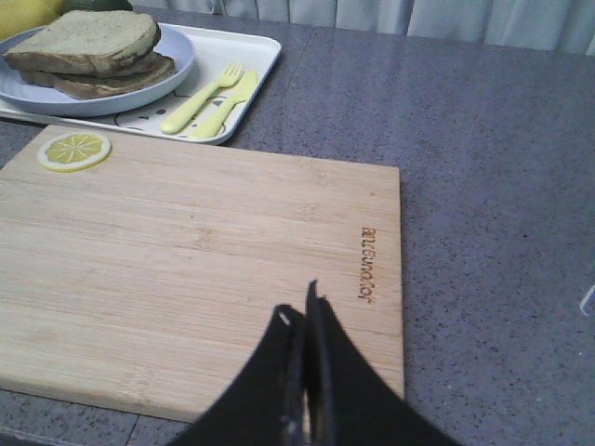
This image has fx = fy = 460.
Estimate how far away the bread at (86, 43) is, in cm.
49.0
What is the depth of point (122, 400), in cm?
24.6
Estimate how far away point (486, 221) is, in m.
0.384
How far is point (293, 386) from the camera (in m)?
0.077
